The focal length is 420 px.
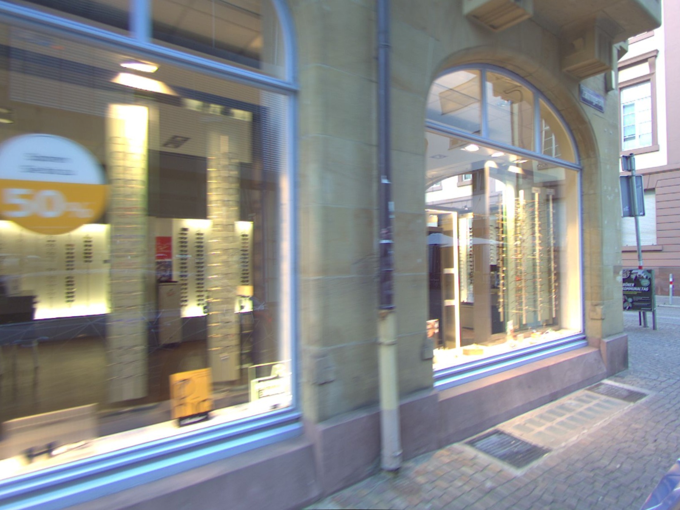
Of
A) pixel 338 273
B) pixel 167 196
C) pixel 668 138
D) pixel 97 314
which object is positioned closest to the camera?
pixel 338 273

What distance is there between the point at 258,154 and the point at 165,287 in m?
5.14

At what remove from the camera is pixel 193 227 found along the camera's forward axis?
810 centimetres

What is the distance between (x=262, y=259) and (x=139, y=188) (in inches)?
34.2

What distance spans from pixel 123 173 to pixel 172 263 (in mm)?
5664

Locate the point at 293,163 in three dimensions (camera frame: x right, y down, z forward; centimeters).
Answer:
(-31, -59, 281)

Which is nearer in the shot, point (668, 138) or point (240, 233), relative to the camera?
point (240, 233)

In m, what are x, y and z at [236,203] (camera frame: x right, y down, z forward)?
(-0.73, -0.35, 3.01)

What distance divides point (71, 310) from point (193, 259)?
2.85m

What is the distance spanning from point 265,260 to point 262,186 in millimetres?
497

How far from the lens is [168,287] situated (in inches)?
291

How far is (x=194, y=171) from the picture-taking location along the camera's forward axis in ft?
26.2

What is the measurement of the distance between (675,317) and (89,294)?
1344 cm

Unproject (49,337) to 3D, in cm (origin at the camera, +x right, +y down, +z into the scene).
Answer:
(-552, 150, 820)

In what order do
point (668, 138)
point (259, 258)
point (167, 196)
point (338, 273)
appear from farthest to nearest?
point (668, 138)
point (167, 196)
point (259, 258)
point (338, 273)

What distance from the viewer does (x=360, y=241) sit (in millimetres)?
2857

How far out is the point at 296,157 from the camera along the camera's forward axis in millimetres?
2831

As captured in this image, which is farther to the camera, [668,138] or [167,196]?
[668,138]

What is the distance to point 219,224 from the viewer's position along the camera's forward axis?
2.82 m

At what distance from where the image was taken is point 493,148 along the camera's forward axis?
4416 millimetres

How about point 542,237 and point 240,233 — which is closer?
point 240,233

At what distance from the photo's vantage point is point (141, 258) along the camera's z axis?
2.61 m

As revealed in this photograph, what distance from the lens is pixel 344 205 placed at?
9.11ft
